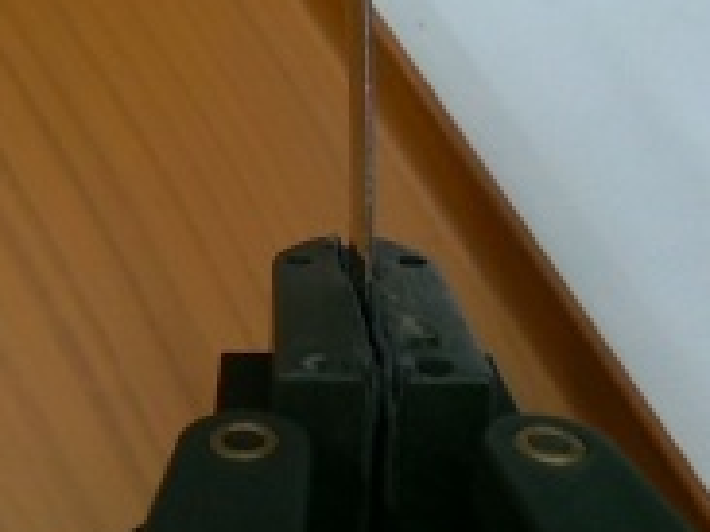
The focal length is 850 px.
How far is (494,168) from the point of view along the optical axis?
17.7 cm

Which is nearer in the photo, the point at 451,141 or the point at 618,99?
the point at 451,141

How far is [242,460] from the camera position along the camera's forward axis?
0.228 feet

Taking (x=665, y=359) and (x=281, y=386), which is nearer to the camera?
(x=281, y=386)

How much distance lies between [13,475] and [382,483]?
3.43 inches

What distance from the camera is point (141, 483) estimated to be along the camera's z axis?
144 millimetres

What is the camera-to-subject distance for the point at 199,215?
16.1 centimetres

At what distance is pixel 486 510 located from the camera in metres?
0.071

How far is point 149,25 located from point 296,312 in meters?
0.106

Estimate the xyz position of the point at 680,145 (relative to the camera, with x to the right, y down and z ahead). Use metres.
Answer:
(0.068, -0.025, 0.185)

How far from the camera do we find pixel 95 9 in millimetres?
174

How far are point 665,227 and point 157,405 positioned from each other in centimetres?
10.7

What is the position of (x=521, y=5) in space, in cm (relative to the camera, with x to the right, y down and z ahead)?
(3.7, -5.8, 19.2)

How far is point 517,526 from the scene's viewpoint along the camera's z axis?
6.6 cm

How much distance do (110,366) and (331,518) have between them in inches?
3.21

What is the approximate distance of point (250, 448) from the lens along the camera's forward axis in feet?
0.242

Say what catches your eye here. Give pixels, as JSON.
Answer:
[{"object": "spoon handle", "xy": [358, 25]}]

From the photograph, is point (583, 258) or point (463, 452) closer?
point (463, 452)
